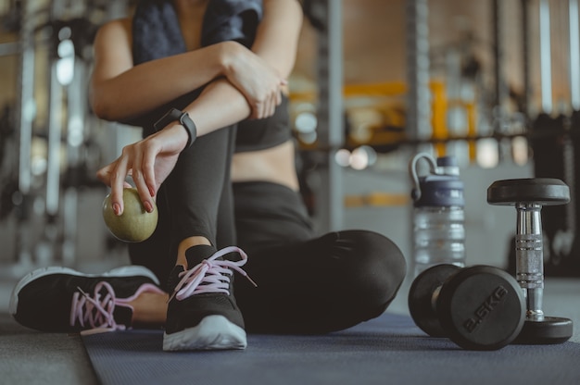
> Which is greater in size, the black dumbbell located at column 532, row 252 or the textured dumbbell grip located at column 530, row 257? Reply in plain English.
The black dumbbell is physically larger.
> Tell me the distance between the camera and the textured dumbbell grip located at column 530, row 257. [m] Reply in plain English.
The textured dumbbell grip located at column 530, row 257 sits about 1.16 metres away.
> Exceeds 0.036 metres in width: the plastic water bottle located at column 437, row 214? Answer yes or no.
yes
